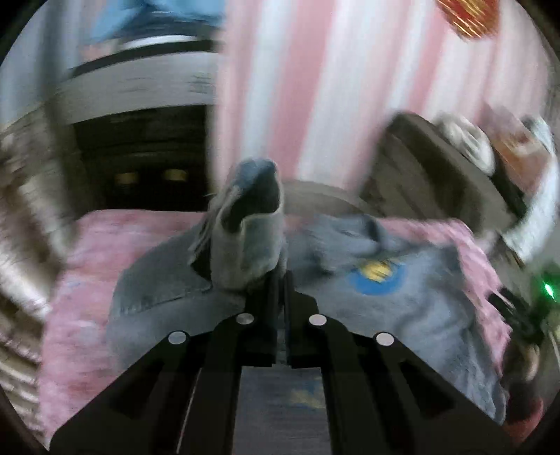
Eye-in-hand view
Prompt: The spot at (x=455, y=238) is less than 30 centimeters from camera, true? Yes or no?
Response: no

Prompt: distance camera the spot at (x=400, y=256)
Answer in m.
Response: Roughly 0.334 meters from the viewpoint.

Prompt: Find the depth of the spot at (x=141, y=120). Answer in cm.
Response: 32.0 centimeters, roughly.

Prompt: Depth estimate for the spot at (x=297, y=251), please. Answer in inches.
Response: It's 12.1 inches away.

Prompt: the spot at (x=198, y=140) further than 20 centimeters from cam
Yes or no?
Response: yes

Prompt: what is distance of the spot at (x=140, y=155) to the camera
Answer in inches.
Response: I'd estimate 15.1 inches.

